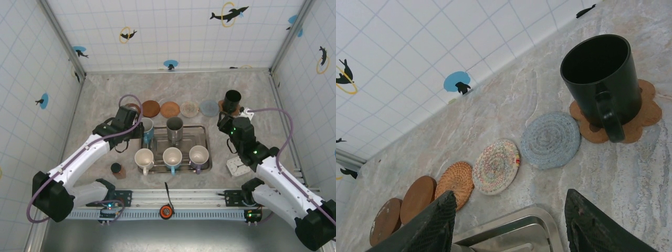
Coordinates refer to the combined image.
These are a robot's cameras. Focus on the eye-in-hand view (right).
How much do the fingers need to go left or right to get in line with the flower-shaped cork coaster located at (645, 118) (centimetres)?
17.9 cm right
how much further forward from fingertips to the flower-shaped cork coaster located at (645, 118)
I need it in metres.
0.177 m
